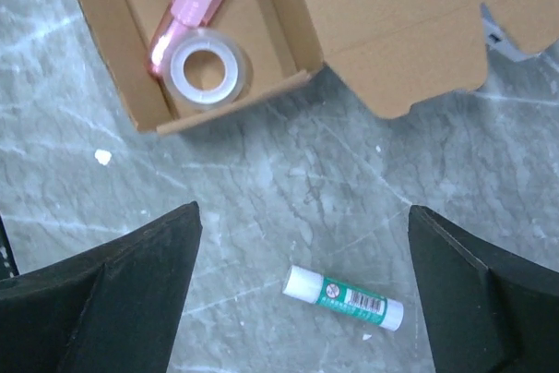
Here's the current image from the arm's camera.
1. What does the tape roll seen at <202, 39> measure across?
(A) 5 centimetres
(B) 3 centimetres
(A) 5 centimetres
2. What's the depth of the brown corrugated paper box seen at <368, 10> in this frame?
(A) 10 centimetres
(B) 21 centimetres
(B) 21 centimetres
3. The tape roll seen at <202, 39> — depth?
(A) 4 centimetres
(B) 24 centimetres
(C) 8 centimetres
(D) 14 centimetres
(B) 24 centimetres
